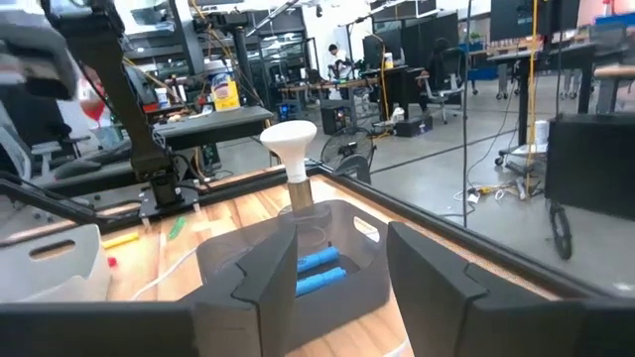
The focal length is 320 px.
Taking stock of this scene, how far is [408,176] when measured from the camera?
3.162 m

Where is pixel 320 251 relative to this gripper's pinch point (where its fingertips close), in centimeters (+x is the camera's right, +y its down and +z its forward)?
(-0.2, 7.6, 32.2)

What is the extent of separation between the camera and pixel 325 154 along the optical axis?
10.150 feet

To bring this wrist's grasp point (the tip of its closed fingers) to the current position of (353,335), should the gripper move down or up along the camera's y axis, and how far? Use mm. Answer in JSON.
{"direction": "down", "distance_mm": 134}

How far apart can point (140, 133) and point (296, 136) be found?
32.3 centimetres

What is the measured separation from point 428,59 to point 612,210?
10.608 ft

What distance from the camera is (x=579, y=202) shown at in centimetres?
177.9

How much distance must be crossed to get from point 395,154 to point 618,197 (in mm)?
2376

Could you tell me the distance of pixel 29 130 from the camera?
3.971 meters

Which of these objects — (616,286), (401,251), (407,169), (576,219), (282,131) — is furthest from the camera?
(407,169)

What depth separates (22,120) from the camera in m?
3.911

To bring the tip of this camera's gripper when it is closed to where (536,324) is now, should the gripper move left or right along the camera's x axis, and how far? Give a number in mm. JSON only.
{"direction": "right", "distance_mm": 21}

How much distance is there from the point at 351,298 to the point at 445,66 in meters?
4.446

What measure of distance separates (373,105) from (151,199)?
508.4 centimetres

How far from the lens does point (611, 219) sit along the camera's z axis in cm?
187.7

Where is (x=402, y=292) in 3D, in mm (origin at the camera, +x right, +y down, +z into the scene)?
(26, 32, 93)

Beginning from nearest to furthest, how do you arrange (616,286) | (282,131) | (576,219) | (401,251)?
1. (401,251)
2. (282,131)
3. (616,286)
4. (576,219)

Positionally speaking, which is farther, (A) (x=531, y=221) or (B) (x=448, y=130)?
(B) (x=448, y=130)

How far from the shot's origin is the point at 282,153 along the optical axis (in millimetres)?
511

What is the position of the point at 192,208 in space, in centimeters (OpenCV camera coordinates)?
(-27.6, 6.3, 73.0)

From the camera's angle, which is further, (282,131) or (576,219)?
(576,219)

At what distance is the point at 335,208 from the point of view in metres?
0.423

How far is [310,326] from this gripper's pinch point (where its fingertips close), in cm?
23.5

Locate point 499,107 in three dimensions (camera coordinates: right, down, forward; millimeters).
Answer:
(2748, -1089, 4721)

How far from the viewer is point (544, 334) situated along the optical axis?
44 mm

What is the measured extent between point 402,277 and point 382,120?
5.234m

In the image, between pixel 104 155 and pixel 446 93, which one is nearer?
pixel 104 155
